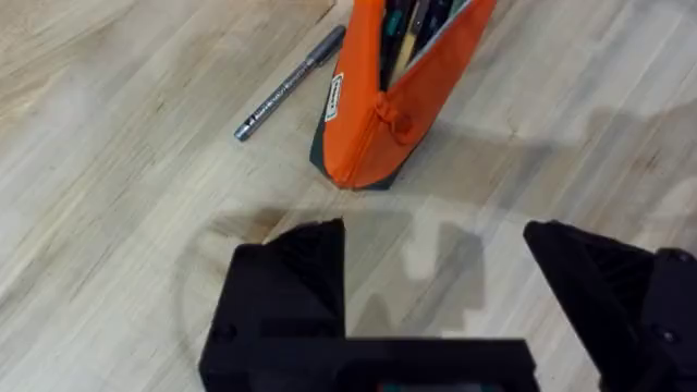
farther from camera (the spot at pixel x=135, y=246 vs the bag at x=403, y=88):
the spot at pixel x=135, y=246
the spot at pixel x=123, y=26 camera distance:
0.357 m
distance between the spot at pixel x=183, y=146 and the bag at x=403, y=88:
0.198 m
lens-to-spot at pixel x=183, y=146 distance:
0.348 m
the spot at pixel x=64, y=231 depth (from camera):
0.330 m
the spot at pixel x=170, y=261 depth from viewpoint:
0.334 m
